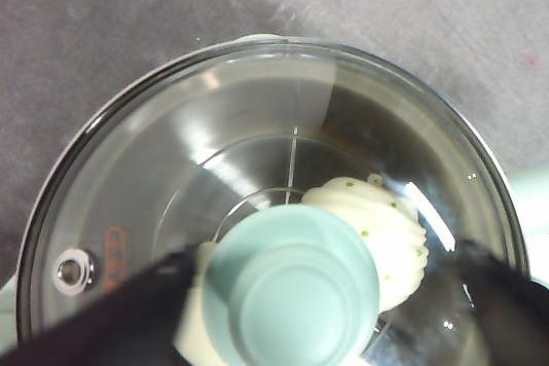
With a depth crop keeping only points farther than some threshold, which of the green lid knob or the ridged bun could be kept while the other is removed? Answer: the ridged bun
If the camera were level and pointing due north, would the ridged bun be toward the east or west? Answer: east
Sorting objects by depth in ascending order, with depth measured from the camera, which comes last, the ridged bun or the green lid knob? Answer: the ridged bun
Would choosing the ridged bun be an error if the request was for whichever of the ridged bun and the green lid knob is further left in the image? Answer: yes
